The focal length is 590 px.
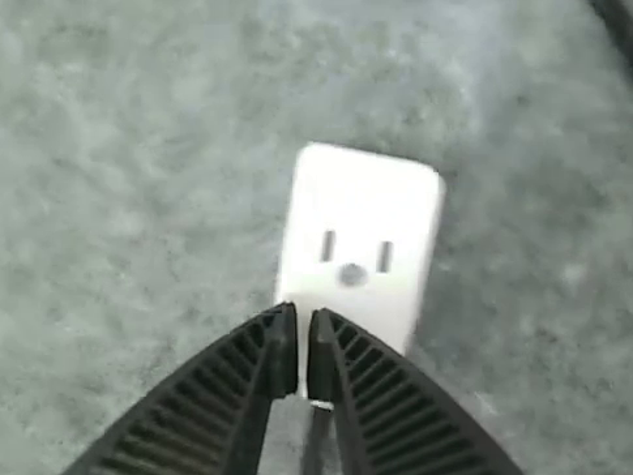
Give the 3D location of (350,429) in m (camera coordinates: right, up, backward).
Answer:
(0.005, -0.031, -0.095)

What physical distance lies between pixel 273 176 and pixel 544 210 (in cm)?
6.8

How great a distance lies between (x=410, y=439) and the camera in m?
0.092

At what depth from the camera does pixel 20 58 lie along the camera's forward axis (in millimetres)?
139

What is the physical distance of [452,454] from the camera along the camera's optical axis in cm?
8.8

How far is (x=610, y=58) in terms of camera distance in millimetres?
140

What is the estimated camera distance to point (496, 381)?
14.8 centimetres

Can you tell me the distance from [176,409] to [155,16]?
0.295ft

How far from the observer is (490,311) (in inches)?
5.76

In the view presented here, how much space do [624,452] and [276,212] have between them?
0.110 metres

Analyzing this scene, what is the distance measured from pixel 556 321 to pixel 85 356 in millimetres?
117

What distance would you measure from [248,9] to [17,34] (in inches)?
2.08

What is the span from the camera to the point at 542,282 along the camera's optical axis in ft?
0.477

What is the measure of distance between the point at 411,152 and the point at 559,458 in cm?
8.8

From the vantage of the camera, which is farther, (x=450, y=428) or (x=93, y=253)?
(x=93, y=253)

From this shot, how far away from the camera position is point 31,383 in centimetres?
14.7

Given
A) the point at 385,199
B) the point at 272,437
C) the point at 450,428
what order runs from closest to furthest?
the point at 450,428, the point at 385,199, the point at 272,437

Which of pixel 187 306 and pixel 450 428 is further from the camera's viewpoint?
pixel 187 306

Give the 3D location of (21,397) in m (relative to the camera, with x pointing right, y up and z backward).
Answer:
(-0.071, -0.039, -0.147)

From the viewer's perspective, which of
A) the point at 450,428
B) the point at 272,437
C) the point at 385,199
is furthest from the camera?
the point at 272,437

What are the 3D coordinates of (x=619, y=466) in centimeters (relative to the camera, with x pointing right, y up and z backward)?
(7.9, -6.0, -15.1)

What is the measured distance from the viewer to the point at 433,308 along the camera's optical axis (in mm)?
146

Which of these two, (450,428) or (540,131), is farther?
(540,131)
